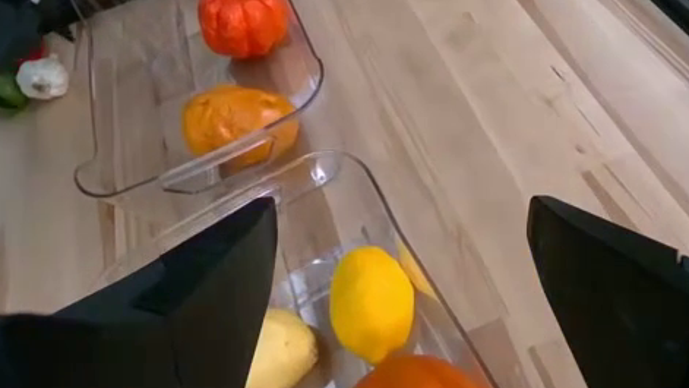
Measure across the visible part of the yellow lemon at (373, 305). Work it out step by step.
Actual size ≈ 4.9 cm
Opposite edges: (331, 305), (413, 305)
Apparent size = 413 - 331 = 82 px
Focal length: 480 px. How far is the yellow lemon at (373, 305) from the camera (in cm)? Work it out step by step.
Depth = focal length · actual size / apparent size = 480 · 4.9 / 82 = 28.7 cm
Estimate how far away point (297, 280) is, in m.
0.341
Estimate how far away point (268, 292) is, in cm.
9.9
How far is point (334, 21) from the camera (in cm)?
47.3
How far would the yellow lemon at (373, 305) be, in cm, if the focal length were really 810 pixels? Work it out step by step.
Depth = focal length · actual size / apparent size = 810 · 4.9 / 82 = 48.4 cm
